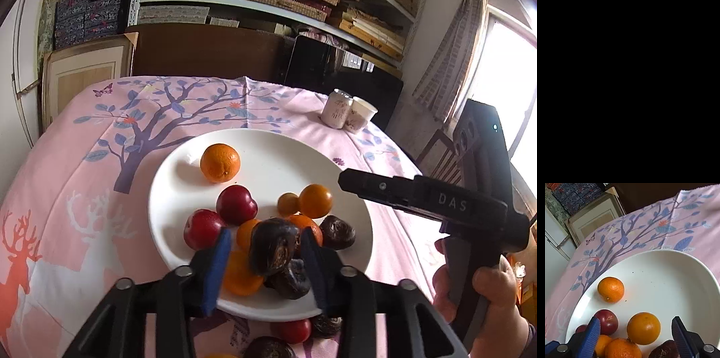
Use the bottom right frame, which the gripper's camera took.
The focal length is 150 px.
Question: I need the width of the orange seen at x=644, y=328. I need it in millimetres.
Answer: 37mm.

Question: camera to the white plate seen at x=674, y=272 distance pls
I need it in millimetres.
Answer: 230mm.

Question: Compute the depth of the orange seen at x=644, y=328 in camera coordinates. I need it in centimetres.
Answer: 14.6cm.

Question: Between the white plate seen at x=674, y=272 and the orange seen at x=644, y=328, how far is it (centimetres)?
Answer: 11.7cm.

